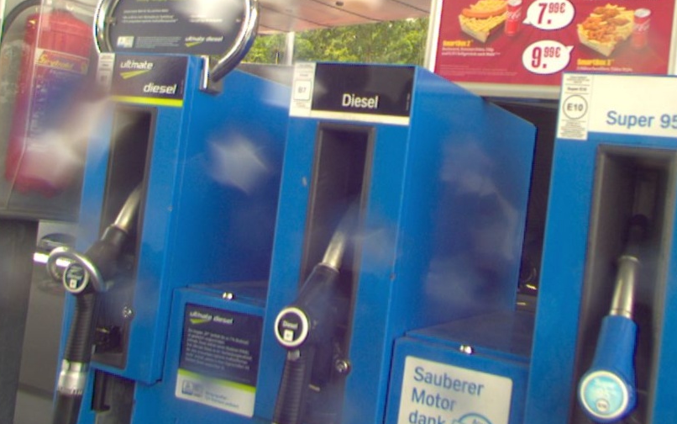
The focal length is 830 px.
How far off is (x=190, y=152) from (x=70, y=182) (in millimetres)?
525

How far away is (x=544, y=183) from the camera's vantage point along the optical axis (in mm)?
1570

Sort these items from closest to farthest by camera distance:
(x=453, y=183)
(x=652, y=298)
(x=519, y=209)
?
(x=453, y=183) → (x=519, y=209) → (x=652, y=298)

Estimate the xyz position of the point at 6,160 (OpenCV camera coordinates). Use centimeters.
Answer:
(-70, -11, 171)

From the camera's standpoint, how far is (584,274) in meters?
2.32

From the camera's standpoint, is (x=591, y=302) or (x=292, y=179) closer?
(x=292, y=179)

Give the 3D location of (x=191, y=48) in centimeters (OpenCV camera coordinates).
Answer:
(-23, -25, 129)

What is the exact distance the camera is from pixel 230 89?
134cm

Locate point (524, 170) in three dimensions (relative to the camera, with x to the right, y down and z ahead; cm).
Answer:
(35, -8, 160)

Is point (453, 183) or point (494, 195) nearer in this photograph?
point (453, 183)

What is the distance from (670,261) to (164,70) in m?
1.51

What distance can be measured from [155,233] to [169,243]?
112 millimetres

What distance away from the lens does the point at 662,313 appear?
2.23 meters

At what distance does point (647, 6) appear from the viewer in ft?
4.05

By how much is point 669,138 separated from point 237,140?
0.74 metres

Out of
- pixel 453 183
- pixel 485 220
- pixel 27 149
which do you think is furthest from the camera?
pixel 27 149

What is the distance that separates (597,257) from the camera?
218 centimetres

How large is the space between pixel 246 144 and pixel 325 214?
46cm

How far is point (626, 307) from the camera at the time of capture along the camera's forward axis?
2.31 meters

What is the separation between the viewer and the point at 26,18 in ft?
6.08

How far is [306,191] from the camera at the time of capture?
166 centimetres

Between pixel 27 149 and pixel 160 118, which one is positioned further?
pixel 27 149

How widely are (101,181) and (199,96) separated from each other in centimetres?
62
